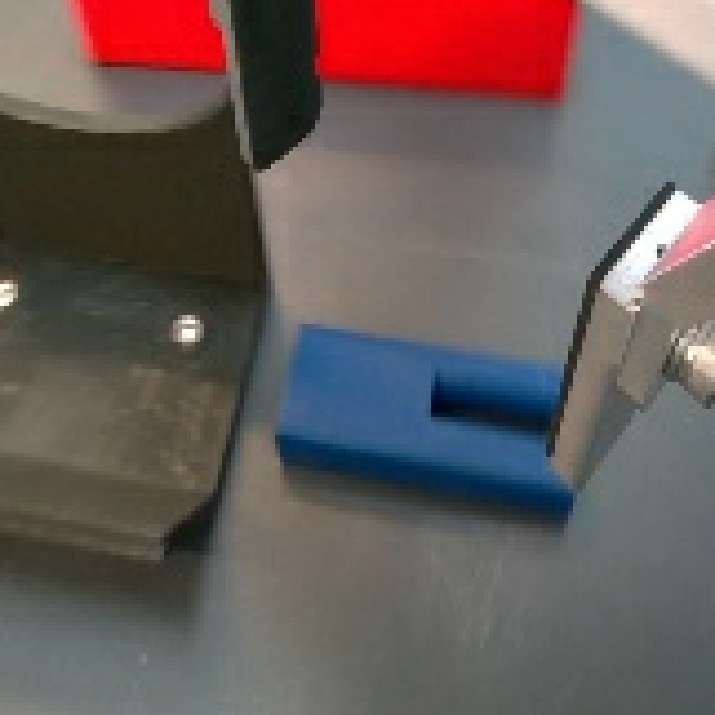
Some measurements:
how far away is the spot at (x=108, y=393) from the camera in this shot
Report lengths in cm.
Approximately 25.0 cm.

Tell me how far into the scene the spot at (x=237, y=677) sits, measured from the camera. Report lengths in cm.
Approximately 21.0 cm.

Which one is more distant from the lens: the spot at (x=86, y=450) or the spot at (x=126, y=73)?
The spot at (x=126, y=73).

